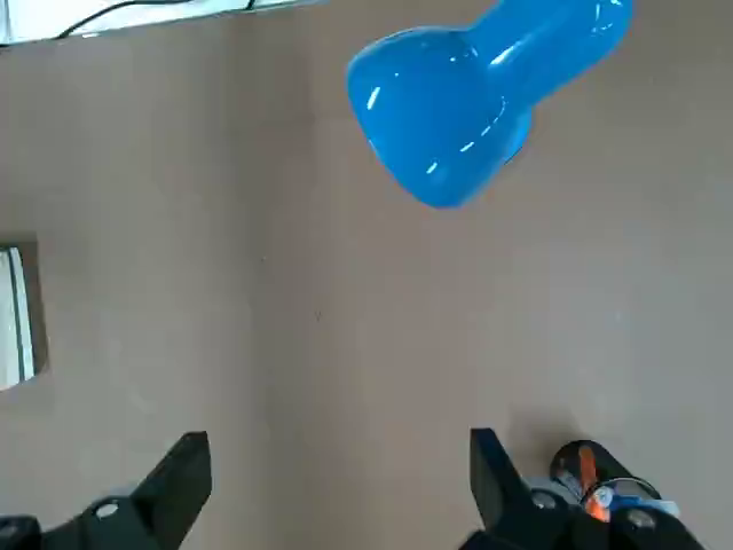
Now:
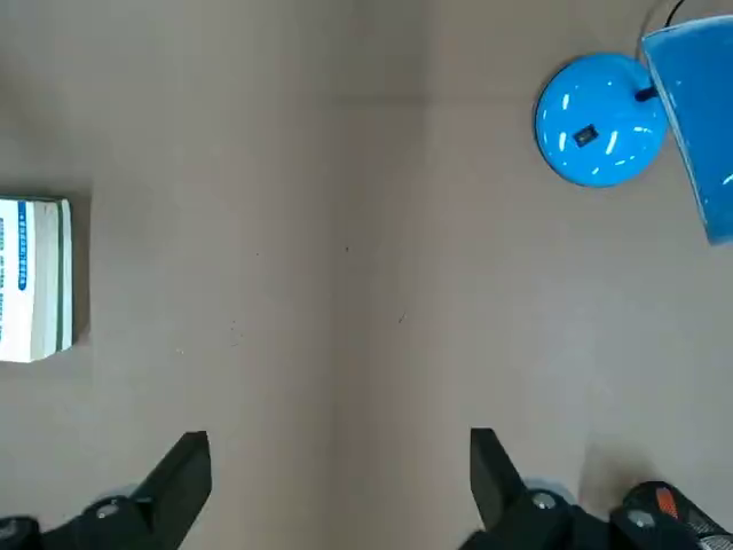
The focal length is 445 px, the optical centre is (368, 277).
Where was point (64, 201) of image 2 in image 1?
[13, 248]
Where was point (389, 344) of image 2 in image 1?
[312, 340]
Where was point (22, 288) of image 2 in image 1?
out of view
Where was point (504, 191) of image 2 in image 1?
[395, 189]
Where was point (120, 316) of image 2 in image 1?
[74, 344]
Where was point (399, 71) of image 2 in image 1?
[286, 96]
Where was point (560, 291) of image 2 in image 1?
[461, 272]
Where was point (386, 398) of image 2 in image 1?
[316, 390]
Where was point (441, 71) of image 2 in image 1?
[323, 91]
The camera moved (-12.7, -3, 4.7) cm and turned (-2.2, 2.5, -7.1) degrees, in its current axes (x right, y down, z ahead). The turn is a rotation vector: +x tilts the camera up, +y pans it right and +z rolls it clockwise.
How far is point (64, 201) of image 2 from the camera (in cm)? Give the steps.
Match in image 1: (13, 248)
Lens distortion: small
Corrected for the turn = (13, 248) rotated by (2.2, -2.5, 7.1) degrees = (-14, 183)
Disparity in x = -14 - 64 = -78 px
Pixels from centre = -14 - 368 = -382 px
Depth = (focal length * move right - pixels from centre * move ahead) / disparity = (445 * (-12.7) - (-382) * 4.7) / (-78) = (-5651.5 - (-1795.4)) / (-78) = -3856.1 / (-78) = 49.4 cm
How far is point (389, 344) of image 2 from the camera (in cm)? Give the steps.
Match in image 1: (312, 340)
Lens distortion: small
Corrected for the turn = (312, 340) rotated by (2.2, -2.5, 7.1) degrees = (286, 314)
Disparity in x = 286 - 389 = -103 px
Pixels from centre = 286 - 368 = -82 px
Depth = (focal length * move right - pixels from centre * move ahead) / disparity = (445 * (-12.7) - (-82) * 4.7) / (-103) = (-5651.5 - (-385.4)) / (-103) = -5266.1 / (-103) = 51.1 cm
